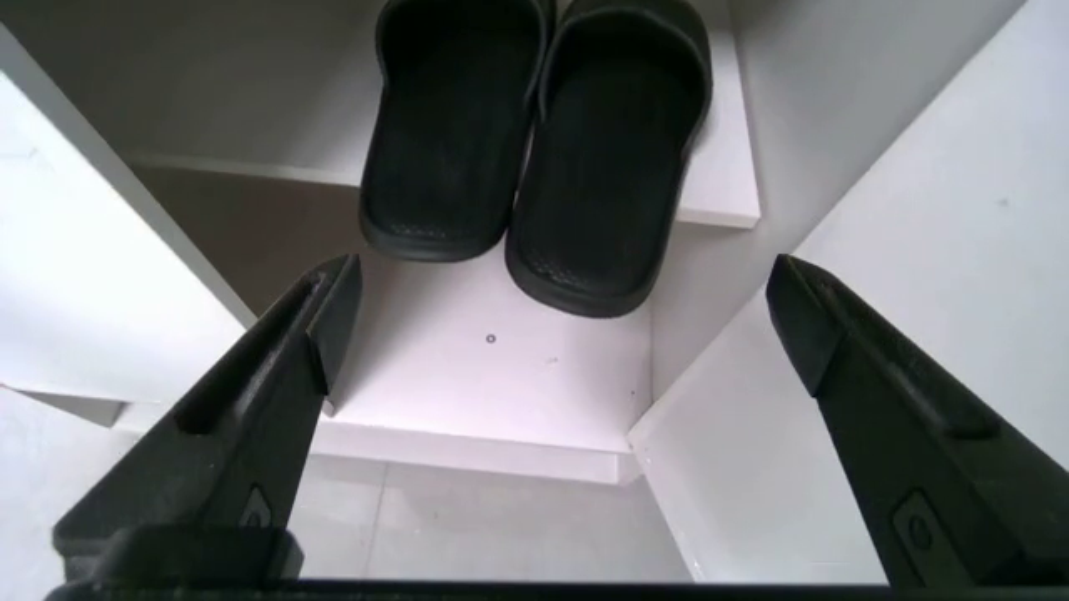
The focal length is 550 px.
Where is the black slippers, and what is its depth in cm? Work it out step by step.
Location: (451, 136)
Edges: (375, 133), (684, 163)
Size in the image = √((684 - 375)² + (163 - 133)²) = 310 px
Actual size ≈ 14.4 cm
Depth = focal length × actual size / size in the image = 550 × 14.4 / 310 = 25.5 cm
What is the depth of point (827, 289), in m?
0.106
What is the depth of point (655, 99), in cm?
26.2
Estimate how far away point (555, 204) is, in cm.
24.4
